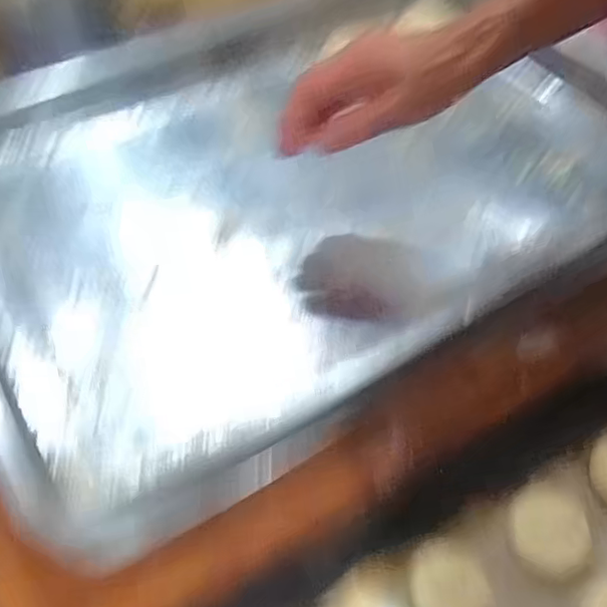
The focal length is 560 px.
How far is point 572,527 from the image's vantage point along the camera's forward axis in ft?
1.372

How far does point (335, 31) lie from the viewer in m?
0.631

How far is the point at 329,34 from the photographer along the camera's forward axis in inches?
24.74

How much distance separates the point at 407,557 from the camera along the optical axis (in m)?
0.402

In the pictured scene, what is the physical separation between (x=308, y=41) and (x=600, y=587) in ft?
1.866

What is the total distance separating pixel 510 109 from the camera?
0.583 m

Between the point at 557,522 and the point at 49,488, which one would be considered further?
the point at 557,522

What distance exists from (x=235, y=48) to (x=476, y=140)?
0.251 metres

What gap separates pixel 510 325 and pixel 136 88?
39.8cm

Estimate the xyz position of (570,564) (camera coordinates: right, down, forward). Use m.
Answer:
(0.201, 0.197, 0.406)

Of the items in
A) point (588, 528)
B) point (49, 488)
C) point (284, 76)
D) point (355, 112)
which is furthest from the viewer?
point (284, 76)

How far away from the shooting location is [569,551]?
16.14 inches

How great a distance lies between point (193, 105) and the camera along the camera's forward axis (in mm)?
574

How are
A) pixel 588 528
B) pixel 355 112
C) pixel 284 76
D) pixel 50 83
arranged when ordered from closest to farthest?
1. pixel 355 112
2. pixel 588 528
3. pixel 50 83
4. pixel 284 76

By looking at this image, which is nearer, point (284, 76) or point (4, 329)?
point (4, 329)

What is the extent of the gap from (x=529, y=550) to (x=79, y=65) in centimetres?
55.1

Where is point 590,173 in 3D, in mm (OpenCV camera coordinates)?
(251, -110, 525)

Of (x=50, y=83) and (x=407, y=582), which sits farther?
(x=50, y=83)

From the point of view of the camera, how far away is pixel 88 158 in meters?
0.535

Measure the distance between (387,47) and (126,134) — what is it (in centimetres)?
28.3

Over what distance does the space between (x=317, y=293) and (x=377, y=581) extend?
222mm

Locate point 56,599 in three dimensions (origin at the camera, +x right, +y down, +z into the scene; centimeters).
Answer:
(-17.0, 20.3, 35.5)

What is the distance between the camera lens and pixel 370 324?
408 mm
